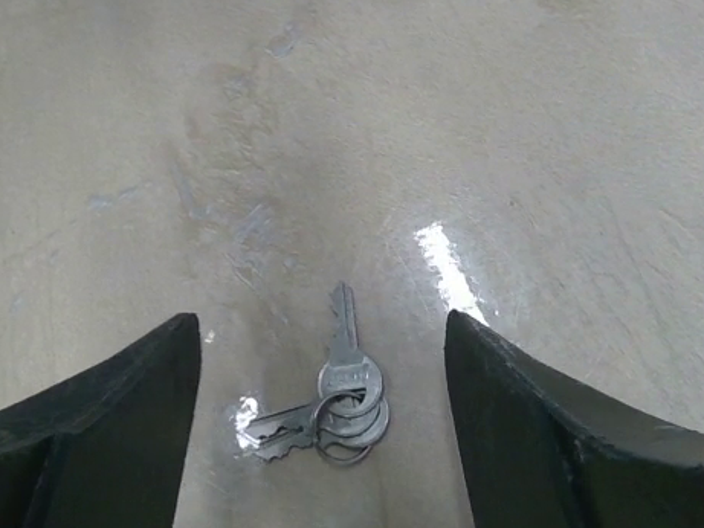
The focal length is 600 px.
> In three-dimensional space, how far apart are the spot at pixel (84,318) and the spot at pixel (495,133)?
147 mm
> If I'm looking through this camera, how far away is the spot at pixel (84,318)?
195 mm
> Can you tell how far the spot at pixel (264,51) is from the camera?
216 mm
